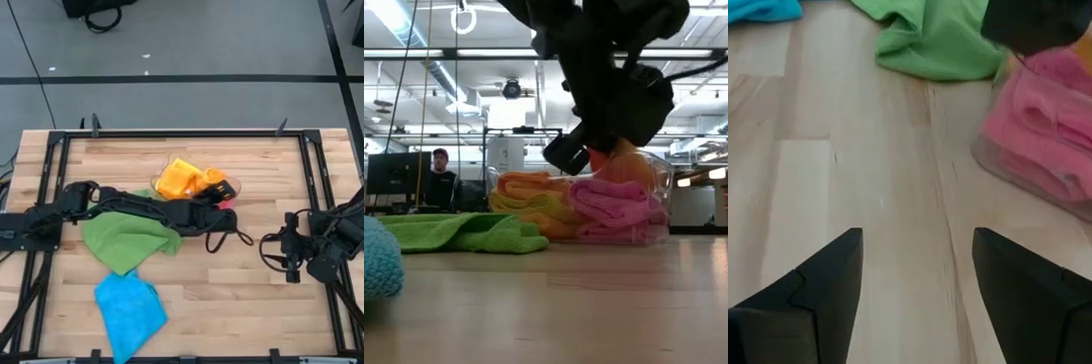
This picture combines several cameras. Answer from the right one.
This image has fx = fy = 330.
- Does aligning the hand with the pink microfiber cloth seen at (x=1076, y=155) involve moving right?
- yes
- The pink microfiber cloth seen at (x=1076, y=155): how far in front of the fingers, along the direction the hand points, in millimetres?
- about 143 millimetres
